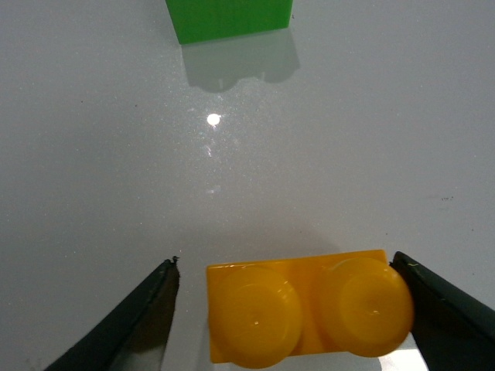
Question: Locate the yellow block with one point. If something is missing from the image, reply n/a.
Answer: [305, 305]

